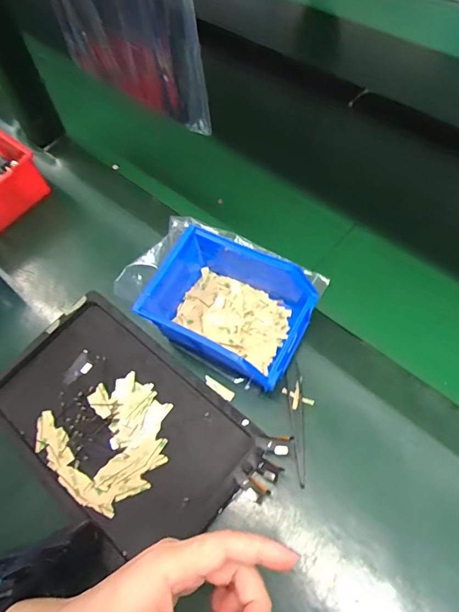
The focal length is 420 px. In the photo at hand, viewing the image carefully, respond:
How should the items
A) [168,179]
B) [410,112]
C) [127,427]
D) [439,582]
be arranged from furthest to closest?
[168,179] → [410,112] → [127,427] → [439,582]

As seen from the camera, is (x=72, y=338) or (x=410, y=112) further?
(x=410, y=112)

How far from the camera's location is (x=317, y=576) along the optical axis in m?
0.333

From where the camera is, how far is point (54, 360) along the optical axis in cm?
47.0

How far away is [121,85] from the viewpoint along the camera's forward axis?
426 millimetres

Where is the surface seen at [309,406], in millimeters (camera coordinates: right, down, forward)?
(76, 95, 401)

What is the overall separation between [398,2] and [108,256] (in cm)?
84.7

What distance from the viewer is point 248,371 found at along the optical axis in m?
0.374

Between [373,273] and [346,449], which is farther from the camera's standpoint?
[373,273]

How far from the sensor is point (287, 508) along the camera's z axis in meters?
0.360

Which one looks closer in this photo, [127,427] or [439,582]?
[439,582]

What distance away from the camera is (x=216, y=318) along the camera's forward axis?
0.437m

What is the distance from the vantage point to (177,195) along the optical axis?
80.1 centimetres

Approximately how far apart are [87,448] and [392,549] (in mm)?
274

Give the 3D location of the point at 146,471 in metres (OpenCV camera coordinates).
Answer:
(-0.074, 0.147, 0.376)

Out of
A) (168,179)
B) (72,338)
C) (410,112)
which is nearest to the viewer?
(72,338)

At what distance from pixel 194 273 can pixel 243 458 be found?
20.5 cm

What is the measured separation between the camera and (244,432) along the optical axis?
379 millimetres

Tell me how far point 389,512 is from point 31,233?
57.5 cm

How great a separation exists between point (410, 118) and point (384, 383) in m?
0.433

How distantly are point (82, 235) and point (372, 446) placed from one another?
49.9 centimetres

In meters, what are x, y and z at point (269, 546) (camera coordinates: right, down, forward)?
(0.022, 0.130, 0.230)

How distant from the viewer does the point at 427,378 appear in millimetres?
480
